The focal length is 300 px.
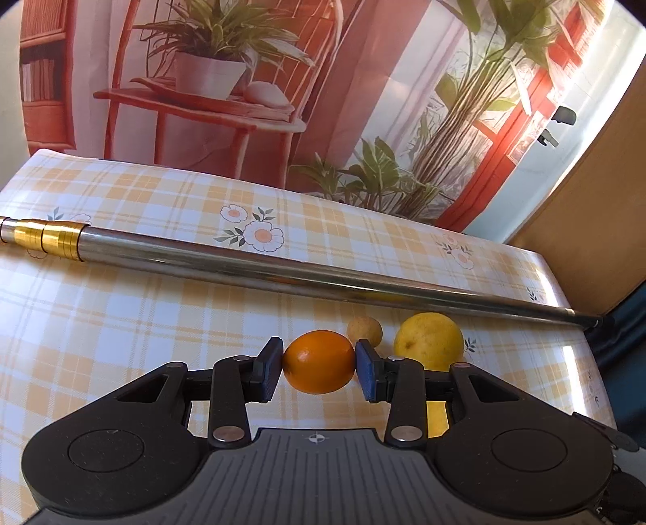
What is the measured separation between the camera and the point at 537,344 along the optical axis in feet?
1.072

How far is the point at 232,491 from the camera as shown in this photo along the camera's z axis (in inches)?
1.66

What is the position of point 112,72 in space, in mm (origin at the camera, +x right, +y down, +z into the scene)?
(-409, -400, 396)

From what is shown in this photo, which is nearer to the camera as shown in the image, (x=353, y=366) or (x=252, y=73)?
(x=353, y=366)

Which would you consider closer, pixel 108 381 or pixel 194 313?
pixel 108 381

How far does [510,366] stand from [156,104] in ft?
2.410

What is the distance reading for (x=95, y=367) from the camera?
0.154 meters

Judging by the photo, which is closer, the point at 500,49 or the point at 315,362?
the point at 315,362

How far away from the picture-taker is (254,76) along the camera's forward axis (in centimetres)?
46.5

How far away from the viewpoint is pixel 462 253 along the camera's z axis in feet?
1.289

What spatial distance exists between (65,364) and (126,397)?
140mm

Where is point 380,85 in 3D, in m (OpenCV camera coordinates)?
(0.121, -0.354, 0.486)

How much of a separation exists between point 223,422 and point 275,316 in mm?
167

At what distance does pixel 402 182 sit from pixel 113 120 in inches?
26.43

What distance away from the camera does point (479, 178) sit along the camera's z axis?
626 millimetres

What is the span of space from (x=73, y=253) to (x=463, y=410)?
0.257 meters

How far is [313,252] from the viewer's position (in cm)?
29.0

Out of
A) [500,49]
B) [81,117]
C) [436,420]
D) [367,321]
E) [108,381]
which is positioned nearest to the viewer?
[108,381]

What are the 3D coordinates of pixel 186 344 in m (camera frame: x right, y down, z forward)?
(-0.090, 0.050, 0.192)

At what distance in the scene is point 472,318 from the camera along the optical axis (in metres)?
0.310

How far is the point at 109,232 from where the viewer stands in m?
0.191

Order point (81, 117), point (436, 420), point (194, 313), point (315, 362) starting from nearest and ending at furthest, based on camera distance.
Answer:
1. point (315, 362)
2. point (436, 420)
3. point (194, 313)
4. point (81, 117)

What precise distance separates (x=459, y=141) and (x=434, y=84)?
0.486 feet
